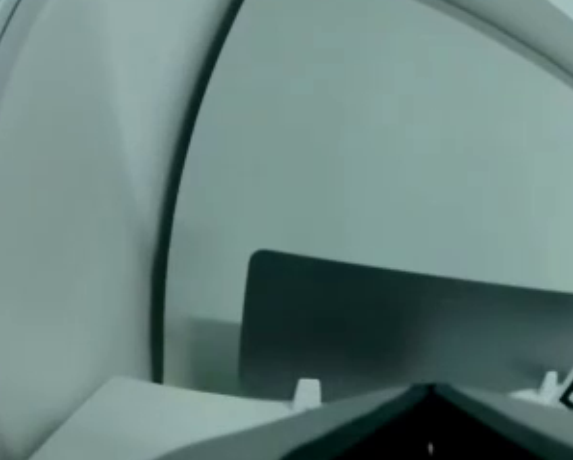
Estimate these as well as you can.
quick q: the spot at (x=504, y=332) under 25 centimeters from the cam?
Nope.
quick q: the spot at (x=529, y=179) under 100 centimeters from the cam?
Yep.
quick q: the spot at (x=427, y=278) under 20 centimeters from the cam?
Nope.
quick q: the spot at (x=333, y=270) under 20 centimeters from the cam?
Nope.
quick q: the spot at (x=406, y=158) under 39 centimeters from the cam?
Nope.
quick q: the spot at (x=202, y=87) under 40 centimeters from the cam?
Nope.
